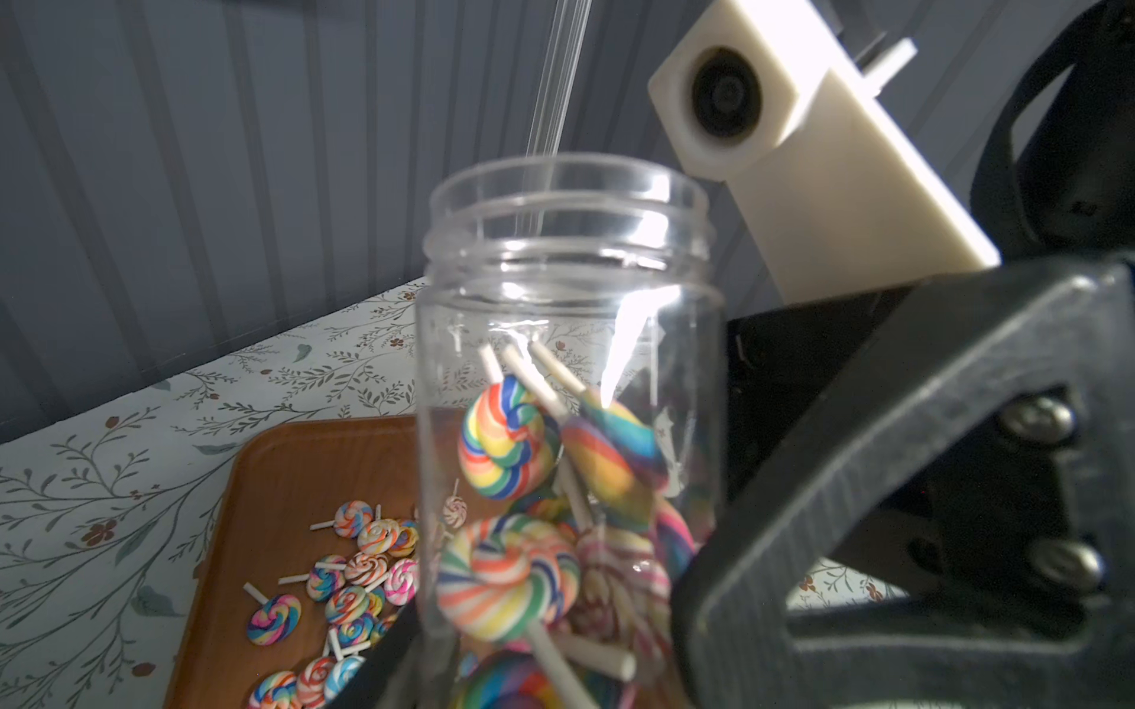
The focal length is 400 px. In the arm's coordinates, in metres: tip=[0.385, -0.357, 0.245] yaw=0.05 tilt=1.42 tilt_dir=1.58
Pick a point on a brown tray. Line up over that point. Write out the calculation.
Brown tray: pixel (309, 466)
Spot straight below the gripper: below the image
Error right in the image: about -0.162 m
Error up in the image: about 0.165 m
Image right, in the arm's axes = (cos(yaw), sin(yaw)) = (cos(0.05), sin(0.05)) = (0.999, 0.050)
Image up, in the arm's axes = (-sin(yaw), cos(yaw)) = (-0.050, 0.999)
Move = error right * image right + error up * image up = -0.162 * (0.999, 0.050) + 0.165 * (-0.050, 0.999) = (-0.170, 0.157) m
New position = tip + move = (0.385, -0.357) + (-0.170, 0.157) = (0.215, -0.200) m
Length of the move = sqrt((-0.170)^2 + 0.157^2) = 0.231 m
Lined up before moving (within 0.02 m)? 0.231 >= 0.02, so no
